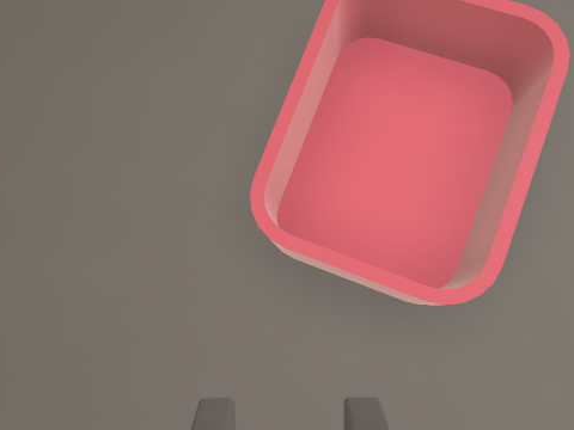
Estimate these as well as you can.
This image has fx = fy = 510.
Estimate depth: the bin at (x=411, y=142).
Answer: roughly 12.5in
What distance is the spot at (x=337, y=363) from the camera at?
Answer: roughly 11.9in
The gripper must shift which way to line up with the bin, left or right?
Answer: right
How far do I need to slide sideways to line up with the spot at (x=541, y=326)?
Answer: right: 5.8in
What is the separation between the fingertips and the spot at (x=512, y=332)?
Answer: roughly 7.9in
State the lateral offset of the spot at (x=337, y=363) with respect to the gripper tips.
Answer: right: 1.2in
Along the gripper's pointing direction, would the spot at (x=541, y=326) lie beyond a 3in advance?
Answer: yes
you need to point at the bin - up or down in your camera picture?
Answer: up
